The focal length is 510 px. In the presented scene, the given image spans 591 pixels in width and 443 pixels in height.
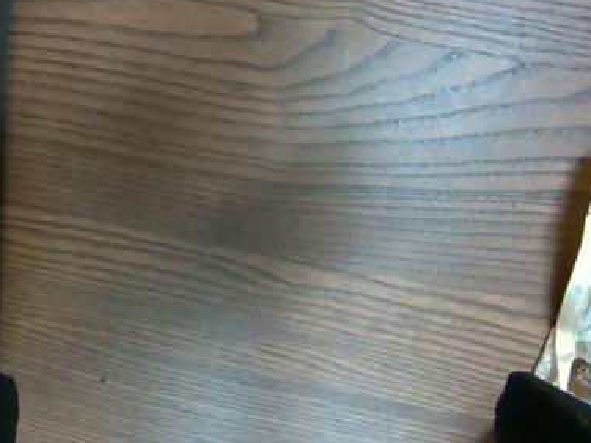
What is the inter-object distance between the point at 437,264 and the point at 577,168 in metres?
0.084

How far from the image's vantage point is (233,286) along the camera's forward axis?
286mm

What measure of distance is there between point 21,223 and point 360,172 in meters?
0.192

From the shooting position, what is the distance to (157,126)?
267mm

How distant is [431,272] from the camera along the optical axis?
0.284m

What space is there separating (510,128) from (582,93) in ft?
0.123

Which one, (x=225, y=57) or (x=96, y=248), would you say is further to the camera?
(x=96, y=248)

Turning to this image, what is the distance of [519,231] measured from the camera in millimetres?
279

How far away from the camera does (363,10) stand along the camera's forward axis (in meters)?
0.255

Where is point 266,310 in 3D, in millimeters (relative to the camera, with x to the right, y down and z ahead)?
(-17, 50, 289)

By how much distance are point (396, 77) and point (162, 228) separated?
0.483 ft

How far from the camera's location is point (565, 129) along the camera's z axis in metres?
0.267

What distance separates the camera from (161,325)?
291mm

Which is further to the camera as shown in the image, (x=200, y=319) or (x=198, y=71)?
(x=200, y=319)

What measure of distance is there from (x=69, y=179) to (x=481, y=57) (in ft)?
0.739

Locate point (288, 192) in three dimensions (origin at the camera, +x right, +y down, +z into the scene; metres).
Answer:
(-0.004, -0.016, 0.275)

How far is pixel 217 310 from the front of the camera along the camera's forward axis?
0.289 meters

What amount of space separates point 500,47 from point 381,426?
0.217m

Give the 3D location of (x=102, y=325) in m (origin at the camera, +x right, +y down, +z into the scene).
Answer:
(-0.113, 0.061, 0.292)

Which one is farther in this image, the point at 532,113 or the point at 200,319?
the point at 200,319

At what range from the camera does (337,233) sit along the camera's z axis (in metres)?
0.279
